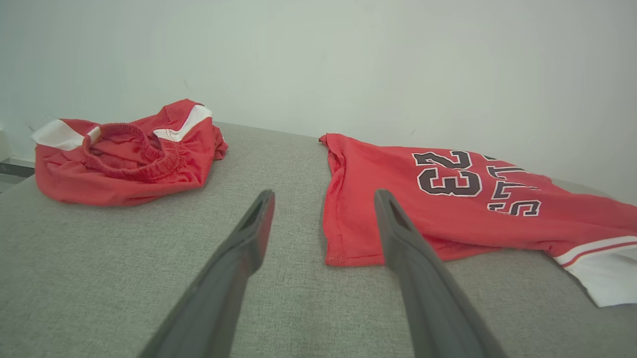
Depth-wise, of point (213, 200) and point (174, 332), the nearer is point (174, 332).
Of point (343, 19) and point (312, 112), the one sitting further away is point (312, 112).
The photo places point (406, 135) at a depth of 66.8 cm.
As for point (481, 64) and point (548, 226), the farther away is point (481, 64).
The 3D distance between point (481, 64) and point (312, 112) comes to 41.9 cm.
